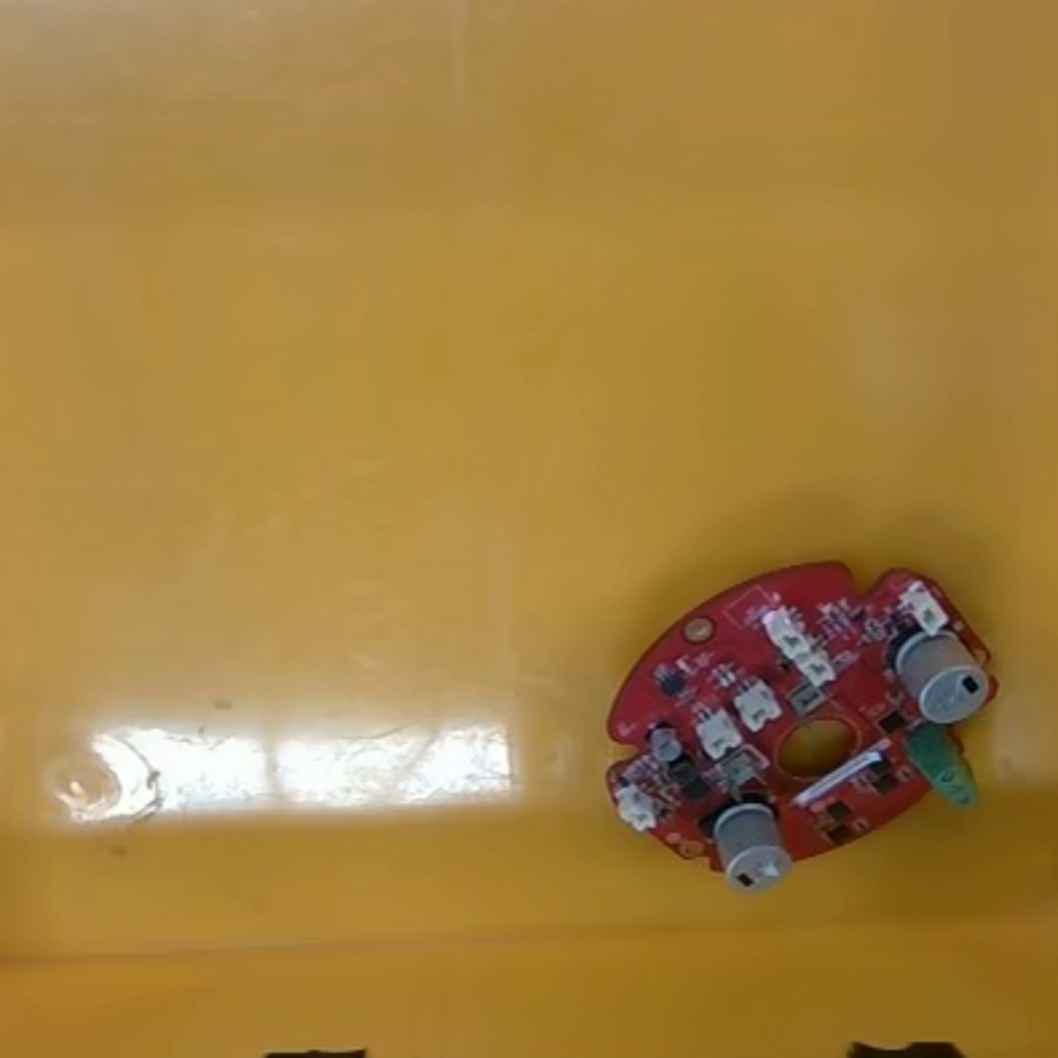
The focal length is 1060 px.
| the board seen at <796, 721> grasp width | 9.3 centimeters. |
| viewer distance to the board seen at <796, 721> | 24.8 centimeters. |
